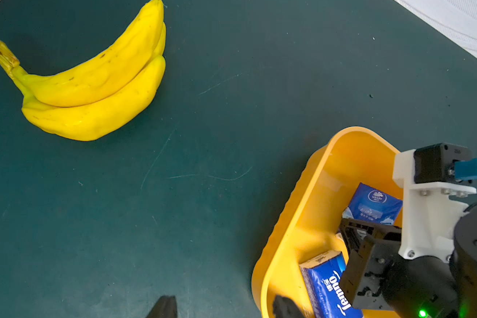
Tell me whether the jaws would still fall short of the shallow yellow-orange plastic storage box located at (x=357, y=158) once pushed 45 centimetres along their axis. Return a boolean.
False
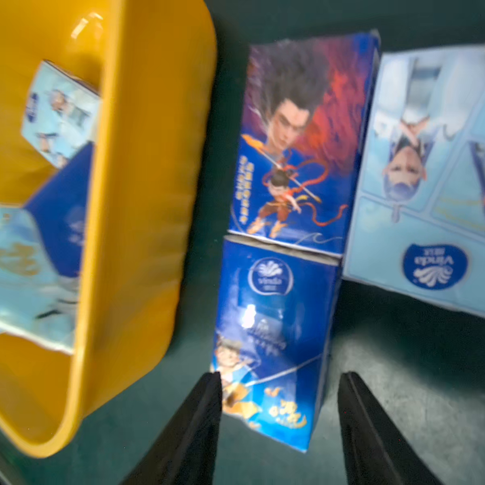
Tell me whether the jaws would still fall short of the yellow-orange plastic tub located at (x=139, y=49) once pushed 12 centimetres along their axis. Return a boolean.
False
